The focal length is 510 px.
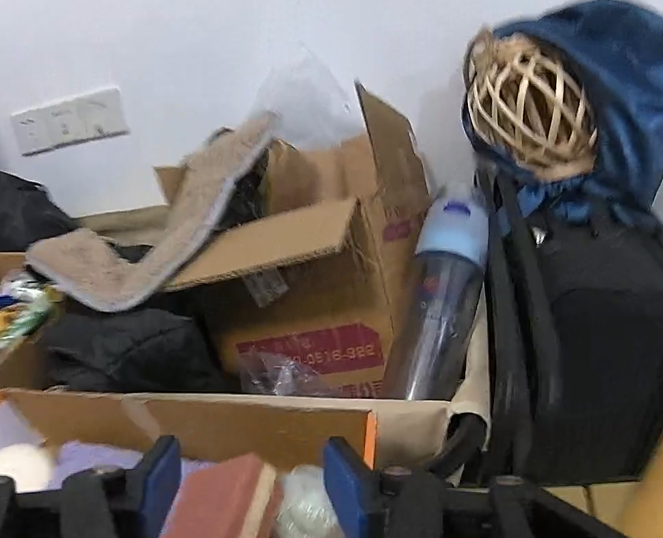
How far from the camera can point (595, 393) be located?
493mm

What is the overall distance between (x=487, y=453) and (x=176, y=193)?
438mm

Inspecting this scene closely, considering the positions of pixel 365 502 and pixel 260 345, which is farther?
pixel 260 345

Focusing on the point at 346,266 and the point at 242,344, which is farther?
the point at 242,344

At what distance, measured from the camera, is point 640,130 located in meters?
0.530

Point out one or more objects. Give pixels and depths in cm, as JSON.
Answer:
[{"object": "round woven rattan ball", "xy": [529, 115], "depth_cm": 60.3}]

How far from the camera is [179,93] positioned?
800 mm

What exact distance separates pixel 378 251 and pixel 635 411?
360mm

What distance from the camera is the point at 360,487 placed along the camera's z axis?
0.097m

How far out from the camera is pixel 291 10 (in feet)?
2.360

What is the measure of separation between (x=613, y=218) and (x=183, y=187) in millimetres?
531

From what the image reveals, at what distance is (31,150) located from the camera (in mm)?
861

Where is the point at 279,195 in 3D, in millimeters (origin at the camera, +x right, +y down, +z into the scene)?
(-66, -96, 657)

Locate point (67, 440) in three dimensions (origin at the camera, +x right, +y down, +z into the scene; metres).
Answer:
(-0.231, 0.149, 0.387)

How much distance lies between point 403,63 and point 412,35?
0.049 meters

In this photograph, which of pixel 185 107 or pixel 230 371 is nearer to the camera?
pixel 230 371

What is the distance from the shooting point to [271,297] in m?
0.508

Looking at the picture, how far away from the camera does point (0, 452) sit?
1.070 ft
